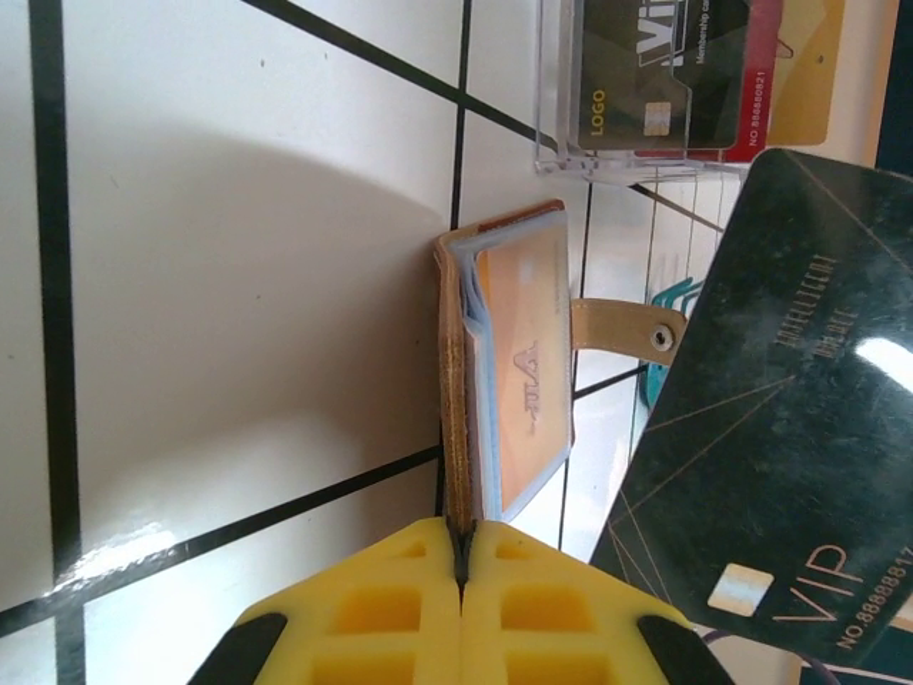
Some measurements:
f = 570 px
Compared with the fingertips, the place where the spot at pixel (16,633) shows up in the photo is lower.
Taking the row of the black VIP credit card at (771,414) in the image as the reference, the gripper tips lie below it.
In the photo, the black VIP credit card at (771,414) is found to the right of the gripper.
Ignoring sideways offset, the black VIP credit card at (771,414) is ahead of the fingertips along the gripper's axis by 1.0cm.
